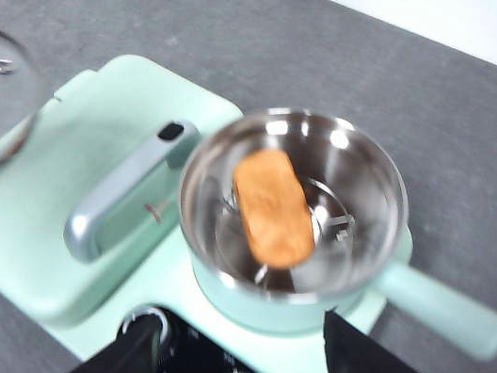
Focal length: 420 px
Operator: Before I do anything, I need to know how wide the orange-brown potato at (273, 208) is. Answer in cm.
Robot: Roughly 5 centimeters
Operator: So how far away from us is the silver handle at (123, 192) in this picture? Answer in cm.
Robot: Roughly 31 centimeters
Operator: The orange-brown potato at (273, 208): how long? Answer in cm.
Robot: Roughly 9 centimeters
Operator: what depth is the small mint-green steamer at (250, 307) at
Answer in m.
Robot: Roughly 0.28 meters
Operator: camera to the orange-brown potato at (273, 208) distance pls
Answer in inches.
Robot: Roughly 11 inches
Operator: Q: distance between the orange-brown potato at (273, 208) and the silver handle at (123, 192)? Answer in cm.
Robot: Roughly 11 centimeters
